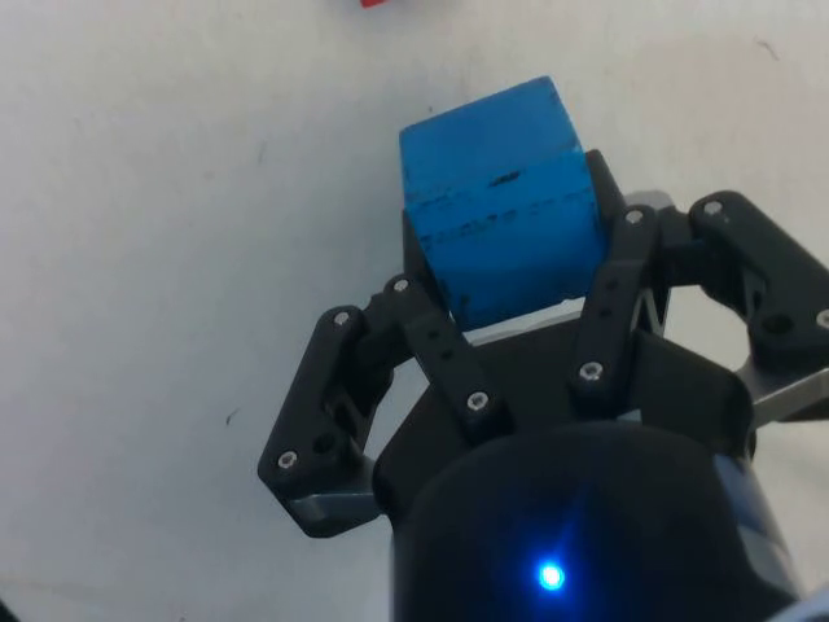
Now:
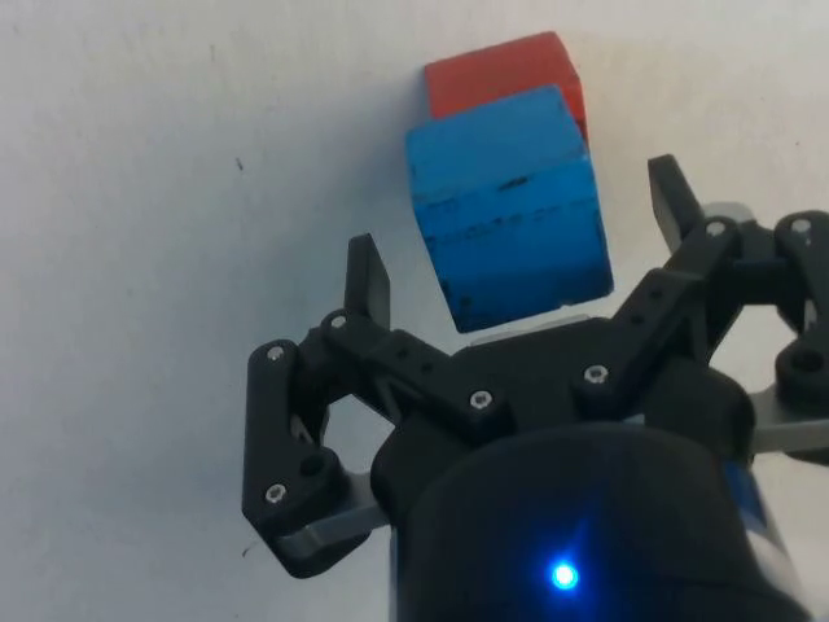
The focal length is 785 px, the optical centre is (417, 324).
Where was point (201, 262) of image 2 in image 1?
[142, 85]
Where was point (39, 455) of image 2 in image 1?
[22, 311]
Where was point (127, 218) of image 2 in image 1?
[69, 39]
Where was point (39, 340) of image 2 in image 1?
[6, 180]
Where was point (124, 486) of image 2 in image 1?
[105, 345]
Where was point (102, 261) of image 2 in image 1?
[52, 88]
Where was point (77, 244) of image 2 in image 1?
[27, 71]
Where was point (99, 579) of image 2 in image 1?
[94, 454]
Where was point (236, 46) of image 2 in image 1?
out of view
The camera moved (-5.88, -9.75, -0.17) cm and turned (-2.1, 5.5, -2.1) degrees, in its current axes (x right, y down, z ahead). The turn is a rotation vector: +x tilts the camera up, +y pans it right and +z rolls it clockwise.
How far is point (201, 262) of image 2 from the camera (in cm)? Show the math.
In image 1: (142, 85)
Lens distortion: small
Corrected for the turn = (142, 85) rotated by (2.1, -5.5, 2.1) degrees = (60, 31)
Parallax in y = 31 - 262 = -231 px
Pixels from centre = 31 - 324 = -293 px
Depth = (focal length × move down - pixels from centre × move ahead) / parallax = (785 × (-9.75) - (-293) × (-0.17)) / (-231) = (-7653.75 - 49.81) / (-231) = -7703.56 / (-231) = 33.3 cm
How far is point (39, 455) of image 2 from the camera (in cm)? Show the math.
In image 1: (22, 311)
Lens distortion: small
Corrected for the turn = (22, 311) rotated by (2.1, -5.5, 2.1) degrees = (-77, 264)
Parallax in y = 264 - 455 = -191 px
Pixels from centre = 264 - 324 = -60 px
Depth = (focal length × move down - pixels from centre × move ahead) / parallax = (785 × (-9.75) - (-60) × (-0.17)) / (-191) = (-7653.75 - 10.2) / (-191) = -7663.95 / (-191) = 40.1 cm
